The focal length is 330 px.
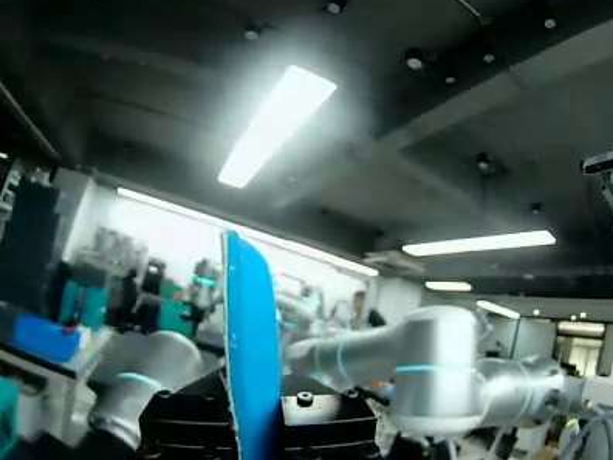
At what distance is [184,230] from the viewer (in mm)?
6011

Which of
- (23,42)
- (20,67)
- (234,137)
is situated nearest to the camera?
(23,42)

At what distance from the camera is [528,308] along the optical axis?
6213mm

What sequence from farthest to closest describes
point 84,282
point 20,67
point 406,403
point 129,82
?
point 129,82 → point 20,67 → point 84,282 → point 406,403

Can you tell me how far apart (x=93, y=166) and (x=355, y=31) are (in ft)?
17.186

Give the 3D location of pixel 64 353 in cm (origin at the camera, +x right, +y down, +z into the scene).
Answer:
(-105.8, 54.4, 107.7)

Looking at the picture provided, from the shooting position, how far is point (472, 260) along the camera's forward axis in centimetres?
570.3

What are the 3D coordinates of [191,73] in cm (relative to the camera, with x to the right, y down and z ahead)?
(-100.4, -145.5, 261.8)

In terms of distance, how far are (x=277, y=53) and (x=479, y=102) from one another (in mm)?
1742

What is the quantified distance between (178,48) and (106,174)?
153.27 inches

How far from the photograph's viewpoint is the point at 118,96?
3.725 m

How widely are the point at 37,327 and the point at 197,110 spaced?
3.531 m

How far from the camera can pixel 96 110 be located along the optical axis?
4.122 meters

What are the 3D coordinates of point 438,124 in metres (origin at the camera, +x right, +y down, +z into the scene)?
(1.138, -0.892, 2.520)

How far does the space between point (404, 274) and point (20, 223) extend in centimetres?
676.1

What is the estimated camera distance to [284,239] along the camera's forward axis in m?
6.196

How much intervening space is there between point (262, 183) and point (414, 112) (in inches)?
136.34

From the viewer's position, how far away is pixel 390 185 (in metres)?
4.613

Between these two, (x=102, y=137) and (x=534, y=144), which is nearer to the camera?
(x=534, y=144)

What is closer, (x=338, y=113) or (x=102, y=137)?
(x=338, y=113)

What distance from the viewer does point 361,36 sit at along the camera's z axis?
223.9cm

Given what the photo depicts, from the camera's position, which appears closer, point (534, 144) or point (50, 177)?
point (534, 144)

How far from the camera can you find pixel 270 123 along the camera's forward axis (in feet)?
7.363
